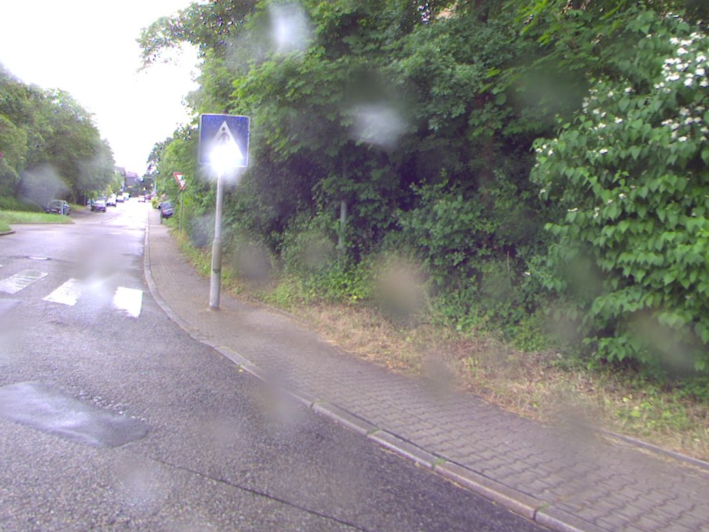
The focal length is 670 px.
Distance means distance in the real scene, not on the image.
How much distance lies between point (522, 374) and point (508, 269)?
1763 mm

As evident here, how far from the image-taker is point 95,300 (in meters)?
11.2

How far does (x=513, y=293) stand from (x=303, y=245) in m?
4.29

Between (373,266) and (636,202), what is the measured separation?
16.1 feet

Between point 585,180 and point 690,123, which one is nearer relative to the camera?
point 690,123

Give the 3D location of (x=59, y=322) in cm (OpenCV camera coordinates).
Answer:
(-395, 72, 885)

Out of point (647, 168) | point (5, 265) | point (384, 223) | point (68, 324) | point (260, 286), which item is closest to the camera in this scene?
point (647, 168)

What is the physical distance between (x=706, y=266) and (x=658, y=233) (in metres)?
0.61

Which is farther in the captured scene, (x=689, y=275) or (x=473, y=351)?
(x=473, y=351)

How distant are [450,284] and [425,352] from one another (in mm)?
1766

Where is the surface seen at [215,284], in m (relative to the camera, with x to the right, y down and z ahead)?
(-3.08, 0.39, 14.71)

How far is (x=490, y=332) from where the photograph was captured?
862cm

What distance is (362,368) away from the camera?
7.78 metres

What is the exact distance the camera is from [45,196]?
2980 inches

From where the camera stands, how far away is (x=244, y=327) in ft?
32.7

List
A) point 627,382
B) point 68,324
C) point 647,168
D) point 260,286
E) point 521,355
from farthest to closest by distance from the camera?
point 260,286 > point 68,324 > point 521,355 > point 627,382 > point 647,168

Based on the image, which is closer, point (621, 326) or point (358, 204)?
point (621, 326)

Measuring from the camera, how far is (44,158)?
208 ft

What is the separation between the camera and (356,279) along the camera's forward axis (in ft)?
36.2

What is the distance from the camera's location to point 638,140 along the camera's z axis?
20.5 ft

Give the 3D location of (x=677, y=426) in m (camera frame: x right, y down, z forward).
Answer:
(2.76, 1.32, 5.95)

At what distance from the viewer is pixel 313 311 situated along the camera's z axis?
10531 mm

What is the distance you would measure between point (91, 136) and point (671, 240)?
239ft
